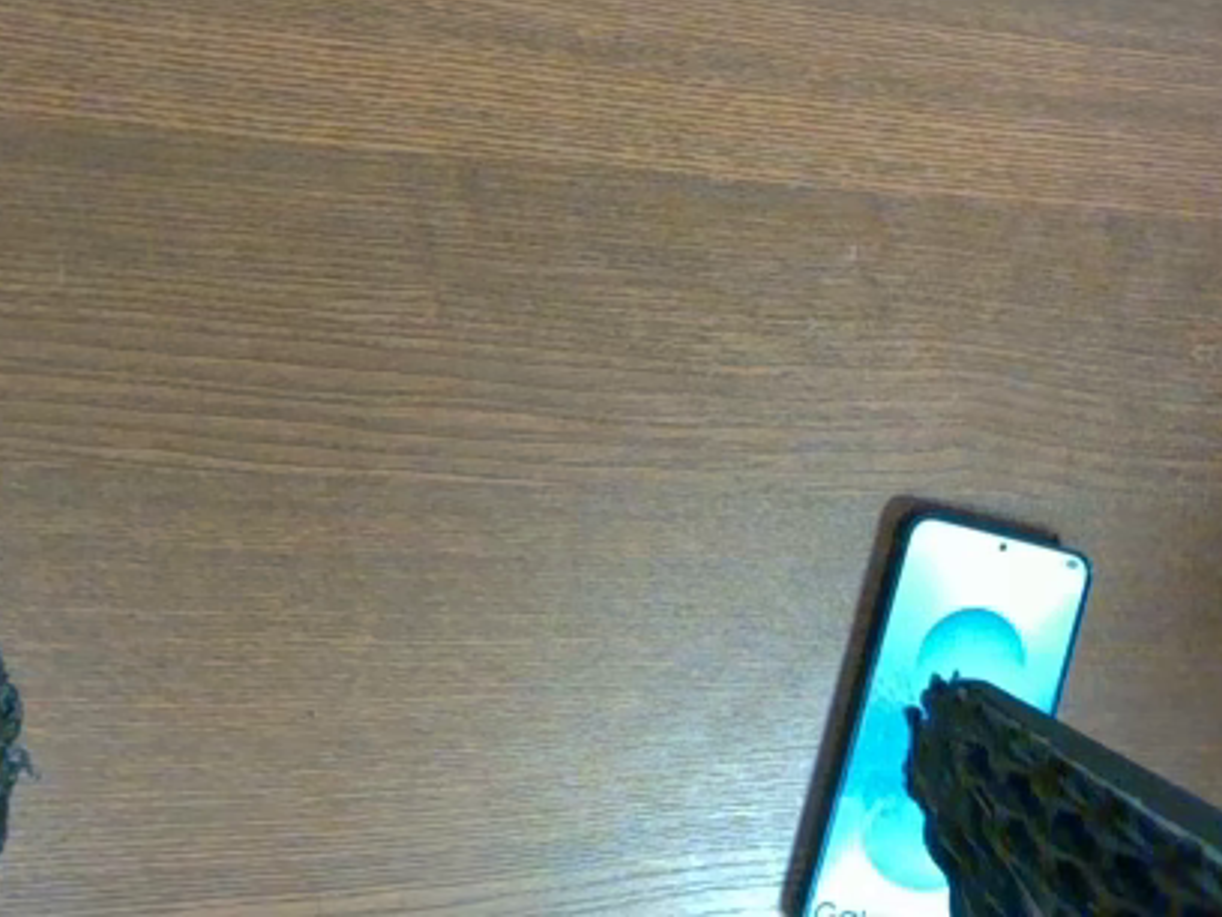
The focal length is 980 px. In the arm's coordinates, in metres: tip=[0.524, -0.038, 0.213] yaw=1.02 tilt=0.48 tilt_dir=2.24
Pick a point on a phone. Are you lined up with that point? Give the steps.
Phone: at (983, 582)
Where the gripper would land: (357, 480)
Offset right in the picture ≈ 0.220 m
Offset up in the picture ≈ -0.037 m
Picture right, in the arm's axes = (cos(yaw), sin(yaw)) = (cos(1.02), sin(1.02)) = (0.523, 0.852)
Picture up, in the arm's axes = (-sin(yaw), cos(yaw)) = (-0.852, 0.523)
Move = offset right · picture right + offset up · picture up = 0.220 · (0.523, 0.852) + (-0.037) · (-0.852, 0.523) = (0.147, 0.168) m
Goal = tip + move = (0.524, -0.038) + (0.147, 0.168) = (0.671, 0.130) m
Length of the move = √(0.147² + 0.168²) = 0.223 m
Lined up (within 0.02 m)? 0.223 ≥ 0.02, so no
